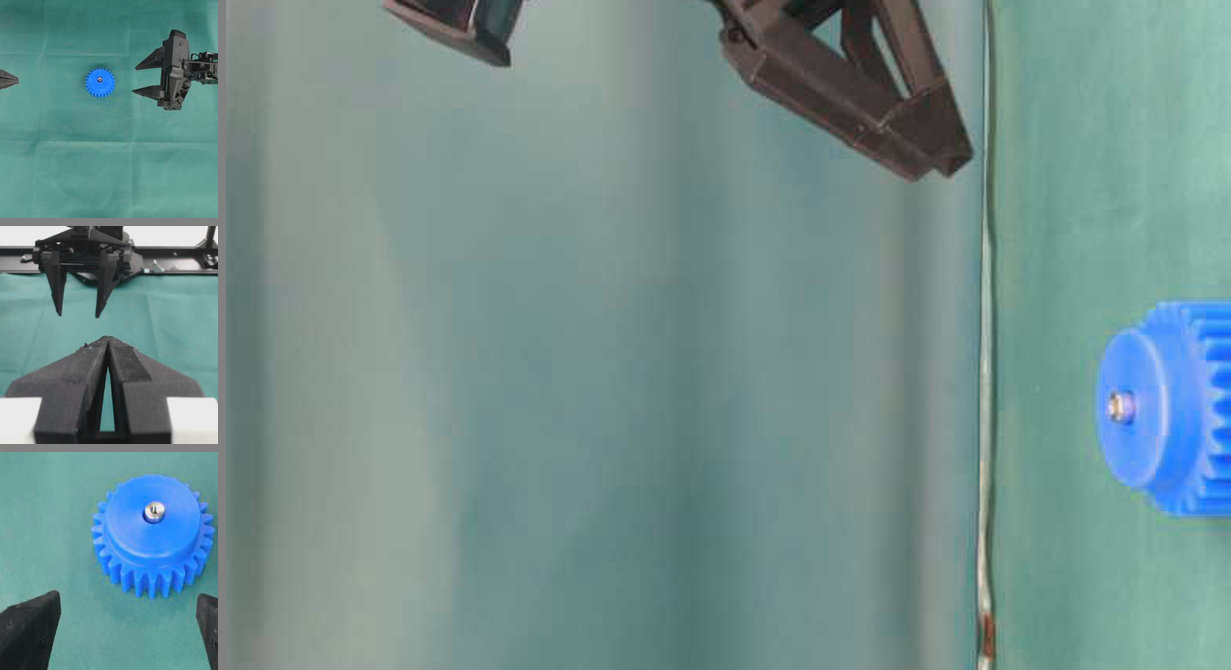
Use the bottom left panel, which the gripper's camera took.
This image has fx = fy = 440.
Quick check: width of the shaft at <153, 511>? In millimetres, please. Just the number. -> 12
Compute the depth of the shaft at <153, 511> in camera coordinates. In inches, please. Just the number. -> 10.6
